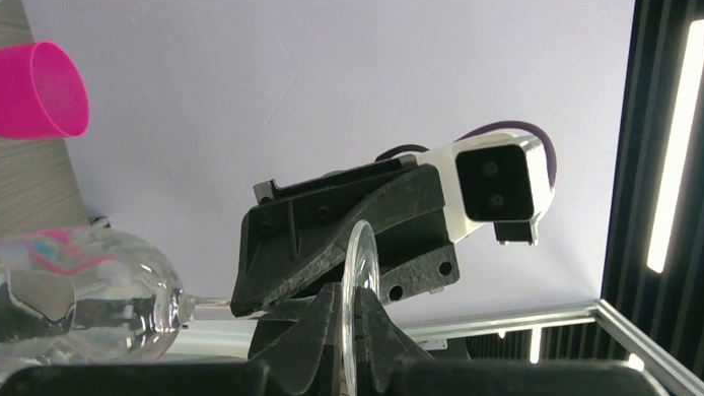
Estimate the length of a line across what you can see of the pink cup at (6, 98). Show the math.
Actual size ≈ 7.5 cm
Edges: (6, 48), (6, 137)
Size in pixels = 137 − 48 = 89 px
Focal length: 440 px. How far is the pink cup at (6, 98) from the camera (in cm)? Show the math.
Distance from the camera = focal length × actual size ÷ size in pixels = 440 × 7.5 ÷ 89 = 37.1 cm
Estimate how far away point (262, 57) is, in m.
0.686
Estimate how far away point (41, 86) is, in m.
0.415
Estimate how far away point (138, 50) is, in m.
0.670
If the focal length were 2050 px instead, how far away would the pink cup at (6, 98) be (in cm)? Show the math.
Distance from the camera = focal length × actual size ÷ size in pixels = 2050 × 7.5 ÷ 89 = 172.8 cm
